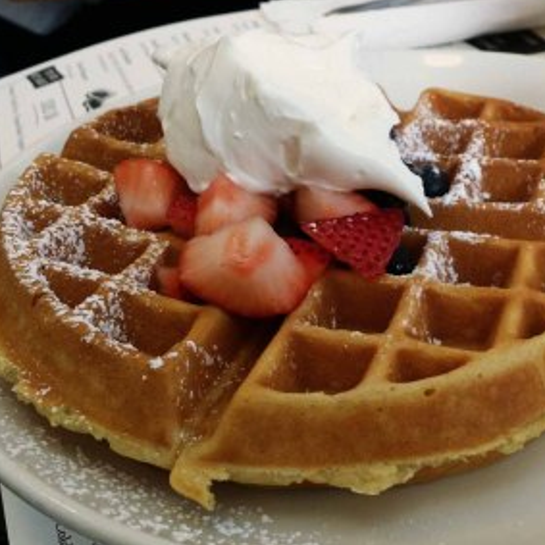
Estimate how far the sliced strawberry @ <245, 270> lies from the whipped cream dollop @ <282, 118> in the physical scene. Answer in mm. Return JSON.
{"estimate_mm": 44}
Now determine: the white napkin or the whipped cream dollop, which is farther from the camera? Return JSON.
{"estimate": "white napkin"}
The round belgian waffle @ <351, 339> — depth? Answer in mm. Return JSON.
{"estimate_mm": 346}
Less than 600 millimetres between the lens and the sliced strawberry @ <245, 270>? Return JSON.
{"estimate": true}
